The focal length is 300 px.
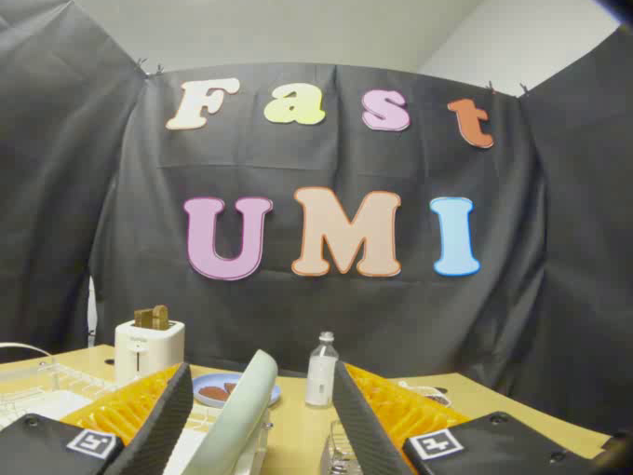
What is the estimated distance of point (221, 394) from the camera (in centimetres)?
55.7

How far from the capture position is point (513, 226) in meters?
1.090

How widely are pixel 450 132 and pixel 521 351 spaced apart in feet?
3.573

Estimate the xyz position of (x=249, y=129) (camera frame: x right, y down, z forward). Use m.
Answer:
(-0.234, -0.452, 1.027)

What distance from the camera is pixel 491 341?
994mm

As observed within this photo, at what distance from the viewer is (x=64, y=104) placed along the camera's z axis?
2.087ft

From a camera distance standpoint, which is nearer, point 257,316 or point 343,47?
point 257,316

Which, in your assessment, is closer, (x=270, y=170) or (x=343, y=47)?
(x=270, y=170)

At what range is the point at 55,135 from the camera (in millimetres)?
632

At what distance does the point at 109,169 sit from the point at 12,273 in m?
0.571

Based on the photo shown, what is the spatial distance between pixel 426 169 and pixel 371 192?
0.888 ft

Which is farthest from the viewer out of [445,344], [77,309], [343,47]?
[343,47]

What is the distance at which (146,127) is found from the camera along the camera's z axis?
3.175ft

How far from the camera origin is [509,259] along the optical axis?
3.575 feet

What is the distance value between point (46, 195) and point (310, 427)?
994mm

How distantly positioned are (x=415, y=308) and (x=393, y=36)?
2.150 meters

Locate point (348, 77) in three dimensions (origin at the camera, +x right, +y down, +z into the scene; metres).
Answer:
(0.161, -0.779, 1.134)

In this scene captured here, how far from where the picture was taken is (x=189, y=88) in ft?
3.356

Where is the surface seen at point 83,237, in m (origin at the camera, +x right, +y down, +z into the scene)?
(-0.777, -0.010, 0.808)

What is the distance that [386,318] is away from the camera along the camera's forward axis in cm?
100.2

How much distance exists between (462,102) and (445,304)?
1043 millimetres

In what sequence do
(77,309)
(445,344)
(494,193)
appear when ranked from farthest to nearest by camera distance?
(494,193) > (445,344) > (77,309)

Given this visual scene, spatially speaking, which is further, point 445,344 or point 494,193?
point 494,193
